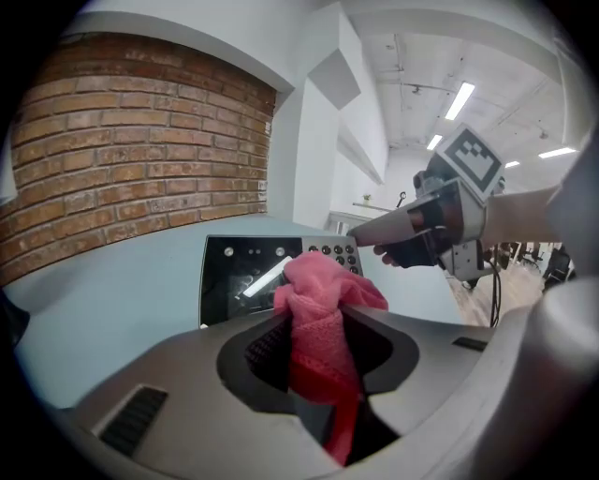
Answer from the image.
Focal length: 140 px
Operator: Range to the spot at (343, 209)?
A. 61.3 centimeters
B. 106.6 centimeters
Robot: B
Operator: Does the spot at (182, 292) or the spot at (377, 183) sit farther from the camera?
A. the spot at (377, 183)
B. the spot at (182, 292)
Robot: A
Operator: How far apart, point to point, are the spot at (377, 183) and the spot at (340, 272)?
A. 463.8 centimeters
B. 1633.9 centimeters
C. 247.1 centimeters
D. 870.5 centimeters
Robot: A
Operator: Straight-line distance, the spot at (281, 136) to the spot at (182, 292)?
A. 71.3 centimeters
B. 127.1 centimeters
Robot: A
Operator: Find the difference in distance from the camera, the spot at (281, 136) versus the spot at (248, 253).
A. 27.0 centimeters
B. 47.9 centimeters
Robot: B
